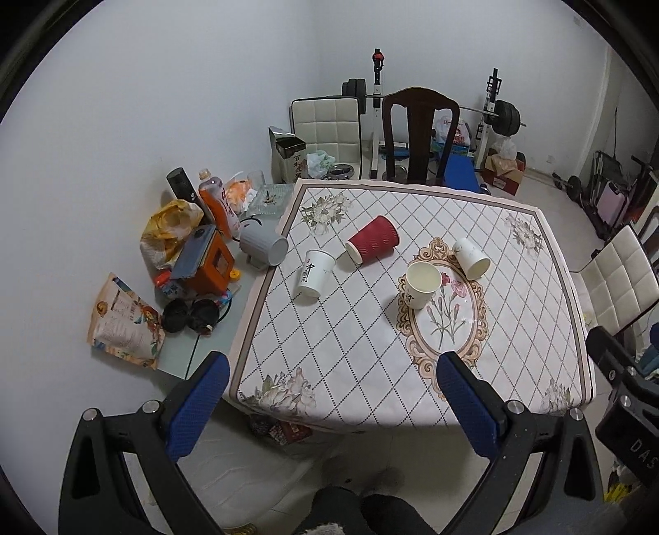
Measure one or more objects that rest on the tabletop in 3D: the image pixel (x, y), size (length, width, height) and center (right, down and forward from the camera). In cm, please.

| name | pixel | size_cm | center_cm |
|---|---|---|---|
| white paper cup | [423, 278] | [6.7, 6.5, 8.4] | [18.3, 4.1, 48.8] |
| white paper cup | [473, 261] | [9.6, 6.4, 6.6] | [32.1, -2.0, 52.8] |
| white paper cup | [318, 264] | [8.7, 5.7, 6.5] | [-2.7, 2.0, 54.2] |
| red paper cup | [379, 237] | [11.2, 6.3, 7.8] | [9.5, -5.3, 57.3] |

